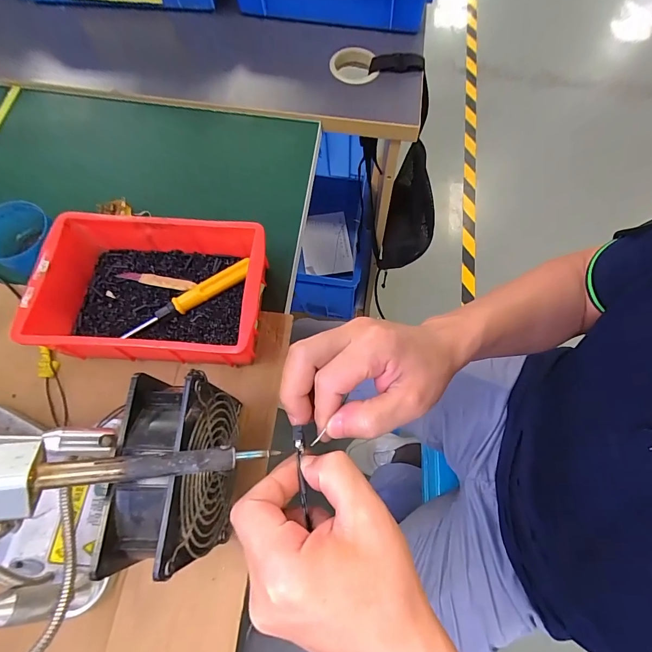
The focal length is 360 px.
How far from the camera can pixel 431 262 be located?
48.70 inches

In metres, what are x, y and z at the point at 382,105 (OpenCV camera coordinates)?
(0.088, -0.324, 0.540)

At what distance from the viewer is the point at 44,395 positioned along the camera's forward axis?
36.9 centimetres

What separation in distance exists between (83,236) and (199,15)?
41.5 centimetres

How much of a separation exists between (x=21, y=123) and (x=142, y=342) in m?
0.377

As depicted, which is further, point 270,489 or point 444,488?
point 444,488

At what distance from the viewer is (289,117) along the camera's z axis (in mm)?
488

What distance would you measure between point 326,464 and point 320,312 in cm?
85.9

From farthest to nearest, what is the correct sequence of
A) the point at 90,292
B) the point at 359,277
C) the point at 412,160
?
the point at 359,277, the point at 412,160, the point at 90,292

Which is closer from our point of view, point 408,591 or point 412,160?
point 408,591

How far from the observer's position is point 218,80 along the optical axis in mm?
558

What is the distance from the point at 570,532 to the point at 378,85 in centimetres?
57.5

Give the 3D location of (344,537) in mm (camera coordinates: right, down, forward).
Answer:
(11, 112, 190)

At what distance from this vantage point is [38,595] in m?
0.265

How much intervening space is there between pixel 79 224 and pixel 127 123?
0.203 m

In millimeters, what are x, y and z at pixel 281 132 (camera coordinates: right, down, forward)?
(-55, -258, 502)

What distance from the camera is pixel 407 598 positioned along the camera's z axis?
179 millimetres

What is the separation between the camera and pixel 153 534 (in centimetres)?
22.8

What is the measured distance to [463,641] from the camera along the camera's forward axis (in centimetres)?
40.4

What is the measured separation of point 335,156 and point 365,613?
3.851 feet

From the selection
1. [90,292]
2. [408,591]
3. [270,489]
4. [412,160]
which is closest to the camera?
[408,591]

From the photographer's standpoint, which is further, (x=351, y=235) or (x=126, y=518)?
(x=351, y=235)

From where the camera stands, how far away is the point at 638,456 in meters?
0.229
